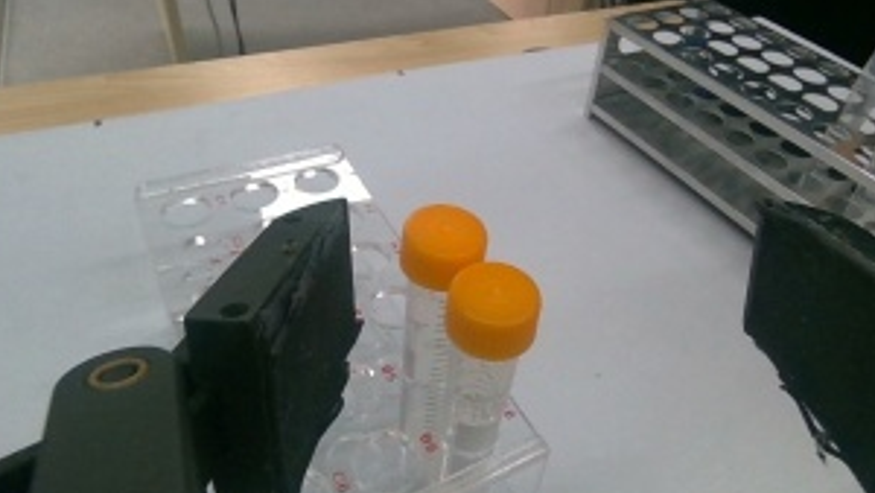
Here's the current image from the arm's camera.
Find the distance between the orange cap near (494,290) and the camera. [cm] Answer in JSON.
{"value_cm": 13.9}
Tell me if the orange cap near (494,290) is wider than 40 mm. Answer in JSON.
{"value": false}
